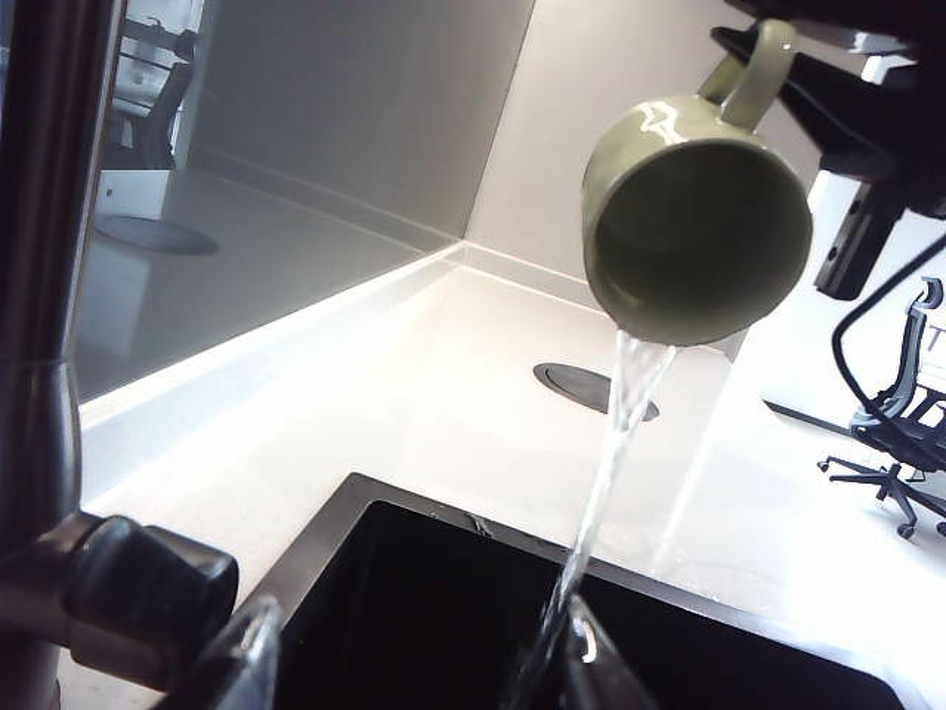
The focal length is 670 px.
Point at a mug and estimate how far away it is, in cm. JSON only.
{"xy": [695, 213], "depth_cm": 30.0}
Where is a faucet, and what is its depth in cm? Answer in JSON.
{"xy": [123, 592], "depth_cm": 16.3}
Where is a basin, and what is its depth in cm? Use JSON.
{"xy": [411, 598], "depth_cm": 45.2}
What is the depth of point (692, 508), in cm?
60.7
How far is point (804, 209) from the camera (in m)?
0.260
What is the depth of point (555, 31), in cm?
122.9
